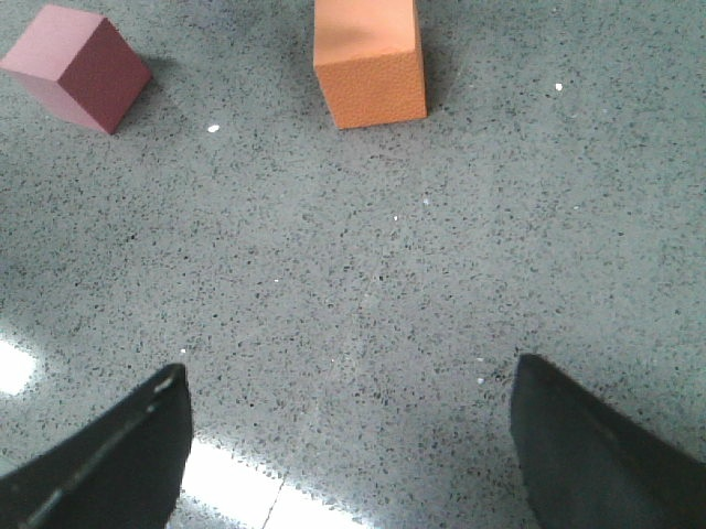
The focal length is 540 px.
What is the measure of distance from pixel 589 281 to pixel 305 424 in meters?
0.17

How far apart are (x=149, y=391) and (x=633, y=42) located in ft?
1.19

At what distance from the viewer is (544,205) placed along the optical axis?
312 mm

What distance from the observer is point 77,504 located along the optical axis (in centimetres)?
7.0

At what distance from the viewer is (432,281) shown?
0.31m

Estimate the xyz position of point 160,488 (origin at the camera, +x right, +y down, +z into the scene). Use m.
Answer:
(-0.034, 0.043, 0.099)

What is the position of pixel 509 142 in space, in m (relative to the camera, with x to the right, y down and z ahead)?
(0.098, -0.067, 0.334)

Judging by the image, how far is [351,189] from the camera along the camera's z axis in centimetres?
34.5

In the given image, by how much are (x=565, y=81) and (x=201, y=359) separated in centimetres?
28.1

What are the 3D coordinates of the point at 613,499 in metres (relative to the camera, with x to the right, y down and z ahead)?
(0.037, 0.035, 0.077)

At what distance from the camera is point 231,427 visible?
299 mm

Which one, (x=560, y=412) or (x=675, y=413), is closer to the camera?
(x=560, y=412)

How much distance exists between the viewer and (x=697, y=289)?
27.6 cm

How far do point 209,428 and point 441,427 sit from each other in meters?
0.13

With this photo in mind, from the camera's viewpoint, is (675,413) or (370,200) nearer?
(675,413)

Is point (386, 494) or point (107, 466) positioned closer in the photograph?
point (107, 466)

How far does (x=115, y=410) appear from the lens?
0.305 feet

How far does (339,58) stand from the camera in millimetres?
312

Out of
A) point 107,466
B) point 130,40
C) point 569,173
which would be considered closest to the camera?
point 107,466

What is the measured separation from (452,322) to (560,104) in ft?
0.51

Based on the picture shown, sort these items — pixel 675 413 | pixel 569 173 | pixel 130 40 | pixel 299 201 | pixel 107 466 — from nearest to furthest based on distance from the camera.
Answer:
pixel 107 466
pixel 675 413
pixel 569 173
pixel 299 201
pixel 130 40

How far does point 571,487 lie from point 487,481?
18.8 centimetres

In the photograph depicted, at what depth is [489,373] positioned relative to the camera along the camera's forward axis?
28.1 cm
